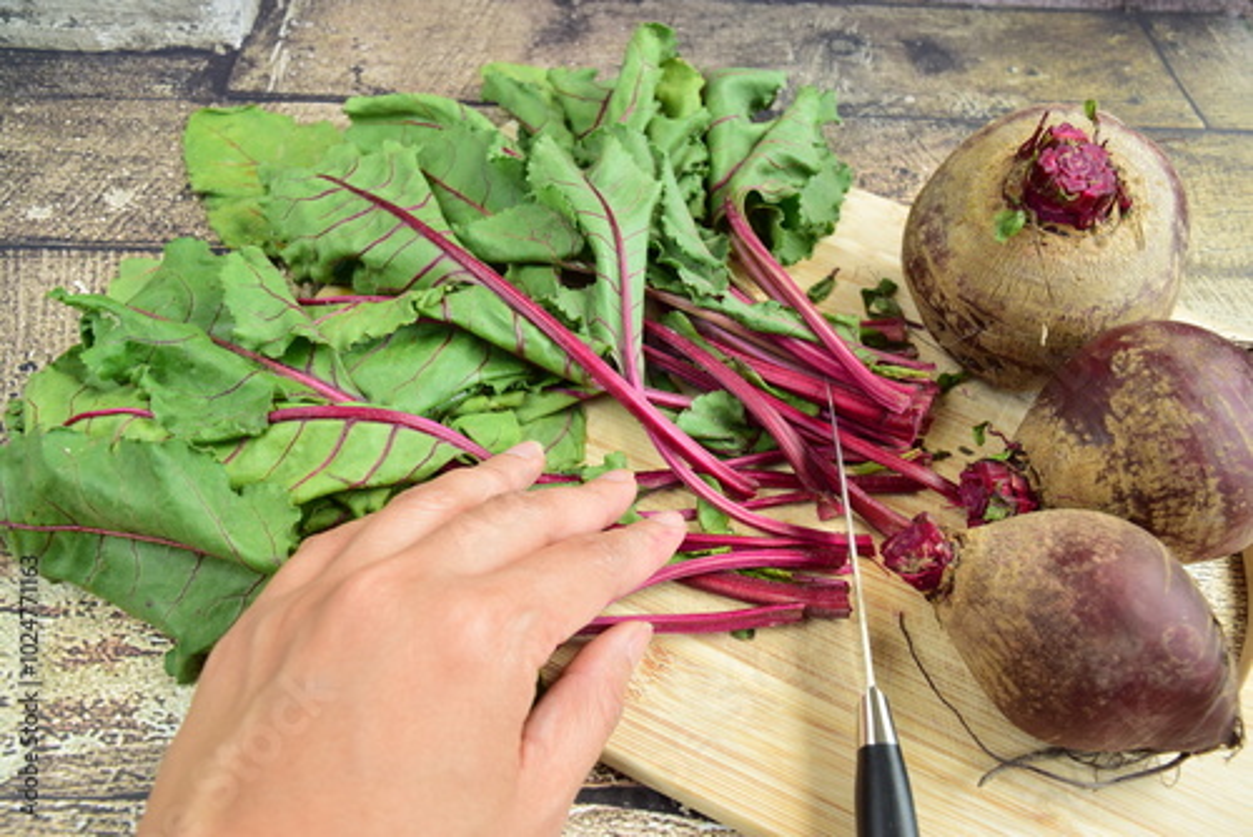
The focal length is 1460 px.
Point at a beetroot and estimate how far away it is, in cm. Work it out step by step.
Position in the image: (1081, 630)
Endpoints: (903, 532), (1239, 720)
Size in pixels = √((1239 − 903)² + (720 − 532)²) = 385 px
True size ≈ 10.5 cm
Distance from the camera = focal length × true size ÷ size in pixels = 1460 × 10.5 ÷ 385 = 39.8 cm
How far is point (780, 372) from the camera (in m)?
0.492
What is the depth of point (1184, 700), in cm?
39.1
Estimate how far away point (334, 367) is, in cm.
46.5
